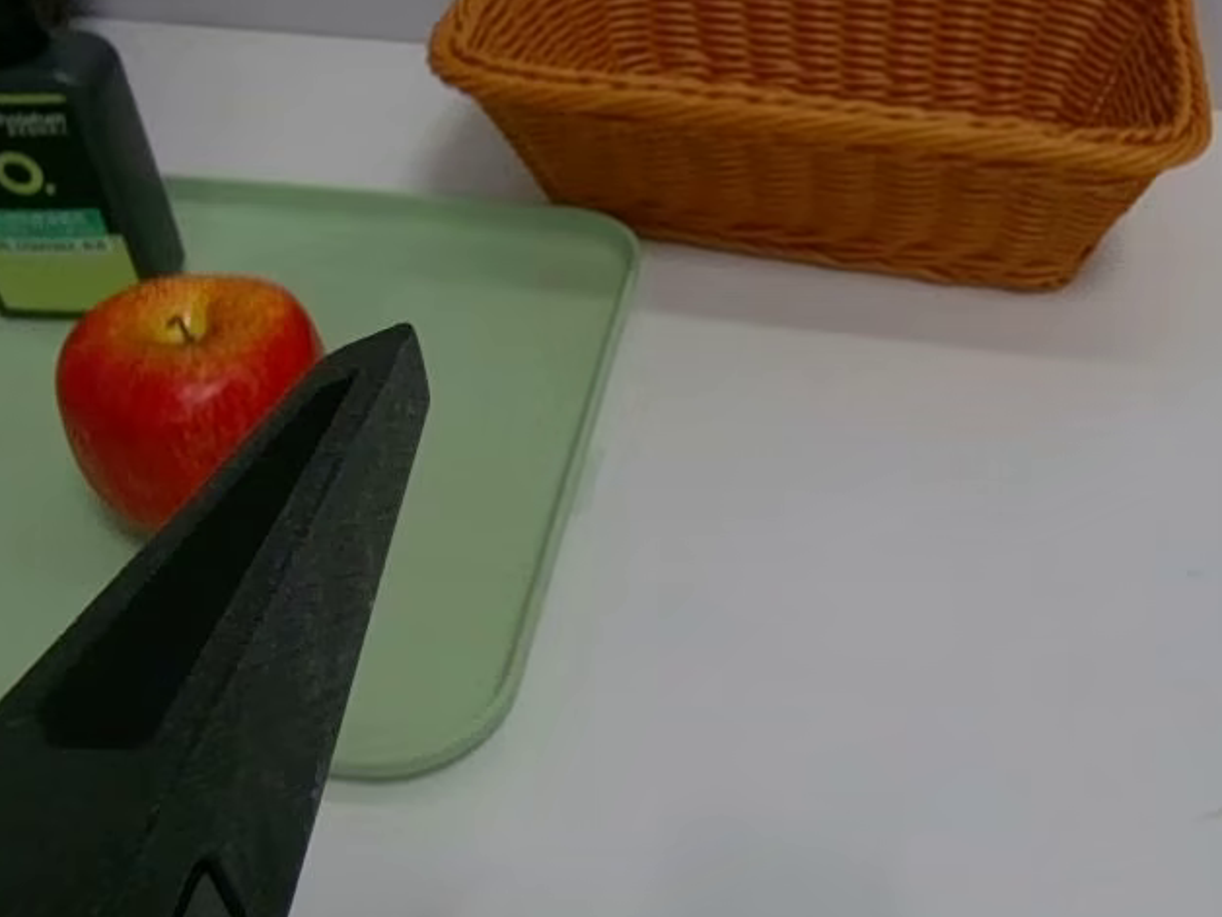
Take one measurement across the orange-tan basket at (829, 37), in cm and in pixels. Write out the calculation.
Real size ~ 28.5 cm
Edge pixels: (430, 45), (1209, 132)
Apparent size = sqrt((1209 - 430)**2 + (132 - 45)**2) = 784 px
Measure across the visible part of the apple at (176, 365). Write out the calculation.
Real size ~ 7.3 cm
Edge pixels: (78, 464), (261, 281)
Apparent size = sqrt((261 - 78)**2 + (464 - 281)**2) = 259 px
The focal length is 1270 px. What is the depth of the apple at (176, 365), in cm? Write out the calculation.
Distance from the camera = focal length * real size / apparent size = 1270 * 7.3 / 259 = 35.8 cm
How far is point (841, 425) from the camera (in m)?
0.450
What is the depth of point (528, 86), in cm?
45.0
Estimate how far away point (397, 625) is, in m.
0.375
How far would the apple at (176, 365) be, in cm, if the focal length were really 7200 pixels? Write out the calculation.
Distance from the camera = focal length * real size / apparent size = 7200 * 7.3 / 259 = 202.9 cm
